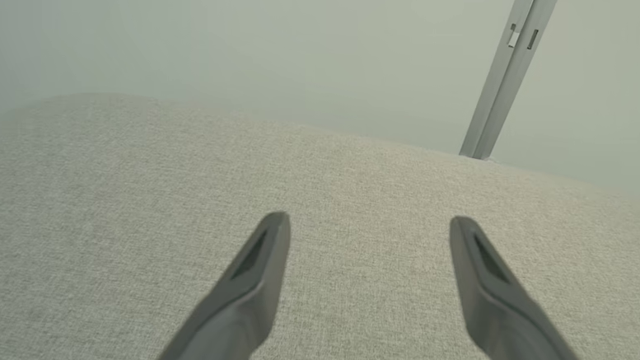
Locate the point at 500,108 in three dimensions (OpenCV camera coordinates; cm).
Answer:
(33.9, -13.4, 73.6)

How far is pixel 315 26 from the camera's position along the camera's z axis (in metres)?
0.639

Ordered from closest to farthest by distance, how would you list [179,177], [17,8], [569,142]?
[179,177] → [17,8] → [569,142]

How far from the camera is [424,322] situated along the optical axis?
0.766ft

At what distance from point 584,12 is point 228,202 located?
0.668m

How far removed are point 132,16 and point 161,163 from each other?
371 millimetres

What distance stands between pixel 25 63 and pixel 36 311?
0.582 meters

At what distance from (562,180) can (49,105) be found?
540 millimetres

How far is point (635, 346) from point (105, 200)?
0.372 metres

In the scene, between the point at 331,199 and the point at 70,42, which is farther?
the point at 70,42

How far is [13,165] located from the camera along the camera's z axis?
312 mm

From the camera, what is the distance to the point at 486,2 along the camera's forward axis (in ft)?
2.061

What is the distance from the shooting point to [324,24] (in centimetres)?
63.6

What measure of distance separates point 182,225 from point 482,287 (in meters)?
0.234

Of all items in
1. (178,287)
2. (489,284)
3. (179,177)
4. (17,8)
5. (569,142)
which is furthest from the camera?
(569,142)

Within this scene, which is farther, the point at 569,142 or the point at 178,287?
the point at 569,142

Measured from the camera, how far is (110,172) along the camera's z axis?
0.322 meters

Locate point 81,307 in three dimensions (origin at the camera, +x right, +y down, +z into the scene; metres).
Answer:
(-0.124, 0.067, 0.215)

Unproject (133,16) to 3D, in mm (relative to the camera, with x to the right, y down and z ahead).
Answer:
(-262, -232, 609)

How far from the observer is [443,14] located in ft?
2.069

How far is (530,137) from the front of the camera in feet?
2.492

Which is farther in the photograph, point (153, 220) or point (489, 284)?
point (153, 220)

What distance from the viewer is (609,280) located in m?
0.289
